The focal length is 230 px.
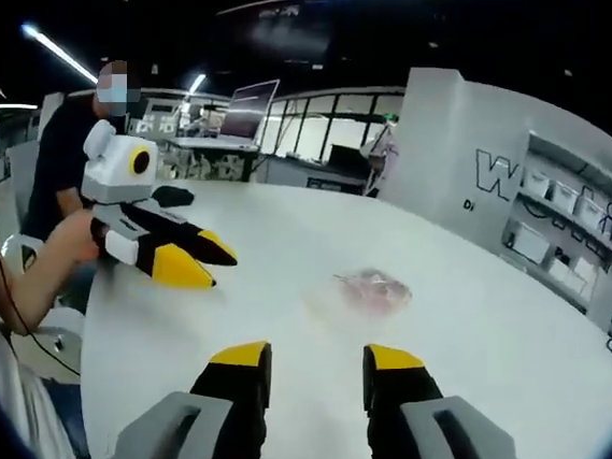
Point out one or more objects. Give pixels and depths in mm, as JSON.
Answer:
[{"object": "bag", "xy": [375, 290], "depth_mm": 296}]

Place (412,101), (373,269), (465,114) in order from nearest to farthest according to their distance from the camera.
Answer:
(373,269) → (465,114) → (412,101)

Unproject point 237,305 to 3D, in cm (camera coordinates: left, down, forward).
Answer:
(6.8, 7.5, 20.7)

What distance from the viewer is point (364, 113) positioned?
3.506 meters

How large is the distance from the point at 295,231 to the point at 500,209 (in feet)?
8.492

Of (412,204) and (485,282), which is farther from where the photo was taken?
(412,204)

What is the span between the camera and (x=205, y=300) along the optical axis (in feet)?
0.661

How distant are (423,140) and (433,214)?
3.199 ft

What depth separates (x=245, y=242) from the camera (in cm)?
35.0

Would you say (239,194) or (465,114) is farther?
(465,114)

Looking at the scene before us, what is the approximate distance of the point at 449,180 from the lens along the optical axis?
7.481 feet

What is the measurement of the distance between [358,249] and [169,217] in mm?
338

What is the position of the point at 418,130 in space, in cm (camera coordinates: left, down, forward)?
(-147.5, -132.1, 251.9)

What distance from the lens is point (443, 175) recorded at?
2326 mm

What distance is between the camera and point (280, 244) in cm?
37.0

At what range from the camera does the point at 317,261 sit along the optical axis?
0.345 metres

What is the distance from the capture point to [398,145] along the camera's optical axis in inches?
108.74

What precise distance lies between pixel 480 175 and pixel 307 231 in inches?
102.43
